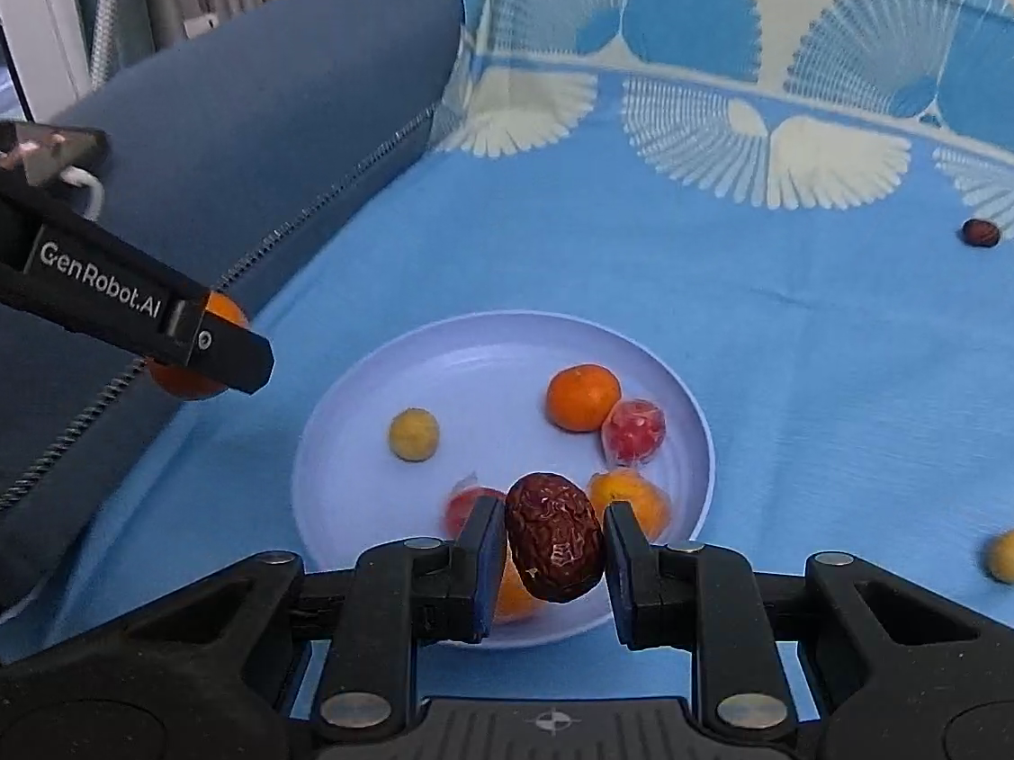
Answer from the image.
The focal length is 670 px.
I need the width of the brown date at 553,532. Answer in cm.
1.8 cm
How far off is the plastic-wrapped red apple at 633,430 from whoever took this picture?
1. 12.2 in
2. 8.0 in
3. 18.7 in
1. 12.2 in
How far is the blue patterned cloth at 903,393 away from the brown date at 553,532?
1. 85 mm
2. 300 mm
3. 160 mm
2. 300 mm
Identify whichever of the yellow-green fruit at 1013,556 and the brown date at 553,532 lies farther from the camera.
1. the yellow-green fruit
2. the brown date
1. the yellow-green fruit
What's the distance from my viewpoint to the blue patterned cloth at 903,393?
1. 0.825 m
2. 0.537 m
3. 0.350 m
3. 0.350 m
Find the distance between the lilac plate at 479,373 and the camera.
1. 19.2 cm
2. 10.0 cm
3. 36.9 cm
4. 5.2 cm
3. 36.9 cm
